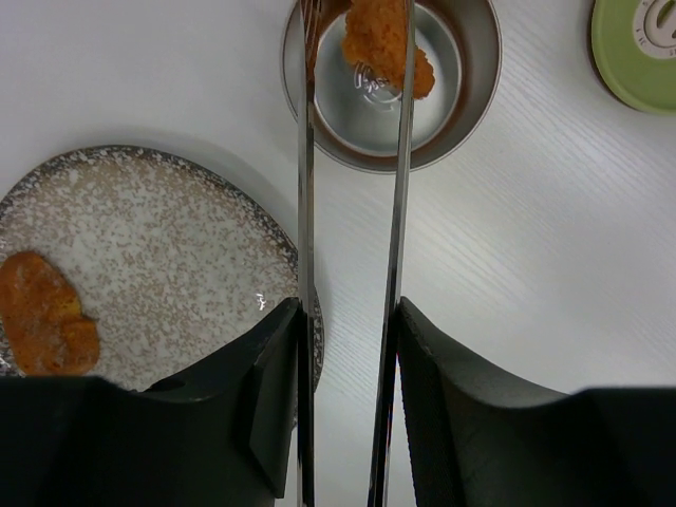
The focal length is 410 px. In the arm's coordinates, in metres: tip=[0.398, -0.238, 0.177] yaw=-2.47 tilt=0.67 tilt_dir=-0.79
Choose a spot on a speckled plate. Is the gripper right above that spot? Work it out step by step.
Speckled plate: pixel (174, 261)
Where the gripper would land: (367, 235)
Offset right in the image ≈ -0.144 m
Offset up in the image ≈ -0.019 m
Image right, in the arm's axes = (cos(yaw), sin(yaw)) = (cos(-2.47), sin(-2.47)) = (-0.783, -0.622)
Image up, in the arm's axes = (-sin(yaw), cos(yaw)) = (0.622, -0.783)
Move = offset right × image right + offset up × image up = -0.144 × (-0.783, -0.622) + (-0.019) × (0.622, -0.783) = (0.101, 0.104) m
New position = tip + move = (0.398, -0.238) + (0.101, 0.104) = (0.499, -0.134) m
Length of the move = √(0.101² + 0.104²) = 0.145 m
Lined up (within 0.02 m)? 0.145 ≥ 0.02, so no
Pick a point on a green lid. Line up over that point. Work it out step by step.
Green lid: pixel (632, 31)
Where the gripper would land: (367, 235)
Offset right in the image ≈ 0.160 m
Offset up in the image ≈ 0.129 m
Image right, in the arm's axes = (cos(yaw), sin(yaw)) = (cos(-2.47), sin(-2.47)) = (-0.783, -0.622)
Image up, in the arm's axes = (-sin(yaw), cos(yaw)) = (0.622, -0.783)
Move = offset right × image right + offset up × image up = 0.160 × (-0.783, -0.622) + 0.129 × (0.622, -0.783) = (-0.045, -0.201) m
New position = tip + move = (0.398, -0.238) + (-0.045, -0.201) = (0.353, -0.439) m
Length of the move = √((-0.045)² + (-0.201)²) = 0.206 m
Lined up before the move (within 0.02 m)? 0.206 ≥ 0.02, so no
